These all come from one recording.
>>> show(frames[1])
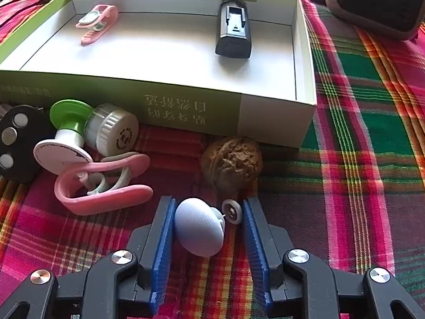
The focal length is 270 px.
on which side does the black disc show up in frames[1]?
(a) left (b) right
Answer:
a
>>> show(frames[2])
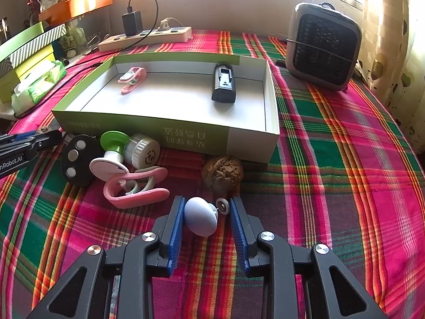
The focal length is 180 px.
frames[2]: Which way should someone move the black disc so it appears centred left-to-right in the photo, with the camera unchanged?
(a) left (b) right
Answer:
b
